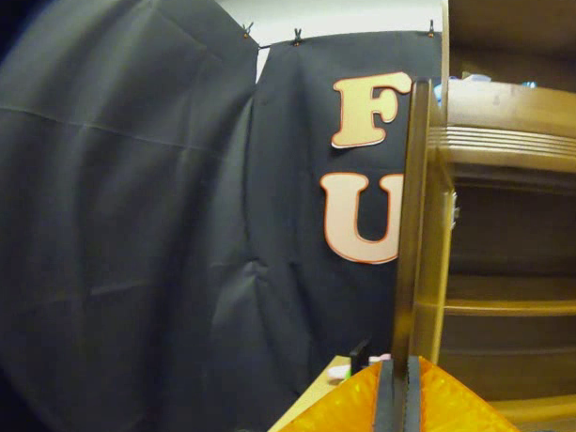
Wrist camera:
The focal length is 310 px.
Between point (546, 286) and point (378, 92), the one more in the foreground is point (546, 286).
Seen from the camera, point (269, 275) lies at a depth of 106cm.
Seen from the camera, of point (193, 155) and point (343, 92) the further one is point (343, 92).
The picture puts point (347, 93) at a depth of 102cm.
